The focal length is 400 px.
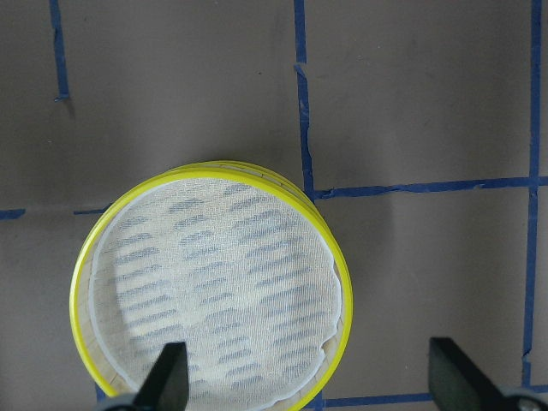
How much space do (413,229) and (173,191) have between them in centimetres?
25.3

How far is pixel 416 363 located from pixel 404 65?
0.323m

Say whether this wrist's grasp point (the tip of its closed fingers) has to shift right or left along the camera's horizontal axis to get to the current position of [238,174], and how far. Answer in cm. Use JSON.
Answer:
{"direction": "left", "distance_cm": 4.0}

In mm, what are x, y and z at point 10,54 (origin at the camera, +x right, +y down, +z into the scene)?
(-267, -152, 397)

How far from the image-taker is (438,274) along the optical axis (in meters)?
0.431

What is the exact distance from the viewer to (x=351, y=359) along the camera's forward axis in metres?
0.445

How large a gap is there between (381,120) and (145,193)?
0.799ft

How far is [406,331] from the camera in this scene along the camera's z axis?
441 mm

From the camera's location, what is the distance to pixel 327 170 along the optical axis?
41.4 centimetres

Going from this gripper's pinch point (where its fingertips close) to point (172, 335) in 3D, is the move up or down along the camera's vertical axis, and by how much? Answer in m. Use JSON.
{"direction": "down", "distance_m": 0.058}

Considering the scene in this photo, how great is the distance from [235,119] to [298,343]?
0.739 ft

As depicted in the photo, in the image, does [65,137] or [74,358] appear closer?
[65,137]

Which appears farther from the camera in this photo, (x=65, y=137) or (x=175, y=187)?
(x=65, y=137)

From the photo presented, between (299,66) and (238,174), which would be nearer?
(238,174)

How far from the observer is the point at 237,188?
0.328 meters

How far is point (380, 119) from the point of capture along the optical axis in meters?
0.407

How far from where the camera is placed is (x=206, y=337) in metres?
0.355

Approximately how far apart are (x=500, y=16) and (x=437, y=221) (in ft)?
0.700

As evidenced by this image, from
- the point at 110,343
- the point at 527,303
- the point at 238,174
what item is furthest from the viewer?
the point at 527,303

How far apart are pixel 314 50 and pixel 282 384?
31.8 cm

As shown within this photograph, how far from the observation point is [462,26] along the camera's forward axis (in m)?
0.395

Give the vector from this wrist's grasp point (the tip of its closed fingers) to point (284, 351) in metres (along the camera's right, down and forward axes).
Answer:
(-0.004, 0.071, 0.190)

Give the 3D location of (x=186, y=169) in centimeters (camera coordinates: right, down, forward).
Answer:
(-7.0, -2.8, 31.1)

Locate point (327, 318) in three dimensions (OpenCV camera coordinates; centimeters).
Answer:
(4.4, 9.6, 33.8)

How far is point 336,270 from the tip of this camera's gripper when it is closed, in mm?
167

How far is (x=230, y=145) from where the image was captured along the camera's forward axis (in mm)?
411

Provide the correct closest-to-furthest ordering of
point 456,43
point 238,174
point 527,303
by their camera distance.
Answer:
point 238,174 < point 456,43 < point 527,303
